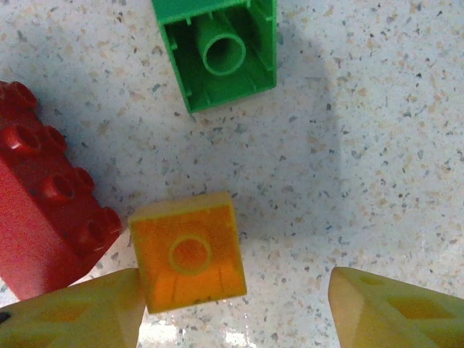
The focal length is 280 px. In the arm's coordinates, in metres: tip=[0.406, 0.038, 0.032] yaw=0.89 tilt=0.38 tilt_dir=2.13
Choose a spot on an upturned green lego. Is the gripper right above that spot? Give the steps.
Upturned green lego: at (217, 51)
Spot straight below the gripper: (237, 282)
Gap right in the picture: about -0.004 m
Gap up in the picture: about 0.074 m
Picture right, in the arm's axes = (cos(yaw), sin(yaw)) = (cos(0.89), sin(0.89)) = (0.629, 0.777)
Picture up, in the arm's axes = (-sin(yaw), cos(yaw)) = (-0.777, 0.629)
Move = gap right * picture right + gap up * picture up = -0.004 * (0.629, 0.777) + 0.074 * (-0.777, 0.629) = (-0.060, 0.043) m
Target = tip + move = (0.406, 0.038) + (-0.060, 0.043) = (0.346, 0.081) m
Distance to move = sqrt((-0.060)^2 + 0.043^2) = 0.074 m
Lined up (within 0.02 m)? 0.074 >= 0.02, so no
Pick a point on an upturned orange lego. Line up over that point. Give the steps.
Upturned orange lego: at (188, 254)
Spot straight below the gripper: (237, 282)
Gap right in the picture: about -0.015 m
Gap up in the picture: about 0.011 m
Picture right, in the arm's axes = (cos(yaw), sin(yaw)) = (cos(0.89), sin(0.89)) = (0.629, 0.777)
Picture up, in the arm's axes = (-sin(yaw), cos(yaw)) = (-0.777, 0.629)
Move = gap right * picture right + gap up * picture up = -0.015 * (0.629, 0.777) + 0.011 * (-0.777, 0.629) = (-0.018, -0.005) m
Target = tip + move = (0.406, 0.038) + (-0.018, -0.005) = (0.388, 0.033) m
Distance to move = sqrt((-0.018)^2 + (-0.005)^2) = 0.019 m
Lined up before the move (within 0.02 m)? 0.019 < 0.02, so yes
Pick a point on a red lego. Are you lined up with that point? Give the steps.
Red lego: at (43, 217)
Spot straight below the gripper: (237, 282)
Gap right in the picture: about -0.052 m
Gap up in the picture: about 0.026 m
Picture right, in the arm's axes = (cos(yaw), sin(yaw)) = (cos(0.89), sin(0.89)) = (0.629, 0.777)
Picture up, in the arm's axes = (-sin(yaw), cos(yaw)) = (-0.777, 0.629)
Move = gap right * picture right + gap up * picture up = -0.052 * (0.629, 0.777) + 0.026 * (-0.777, 0.629) = (-0.053, -0.024) m
Target = tip + move = (0.406, 0.038) + (-0.053, -0.024) = (0.353, 0.014) m
Distance to move = sqrt((-0.053)^2 + (-0.024)^2) = 0.058 m
Lined up (within 0.02 m)? 0.058 >= 0.02, so no
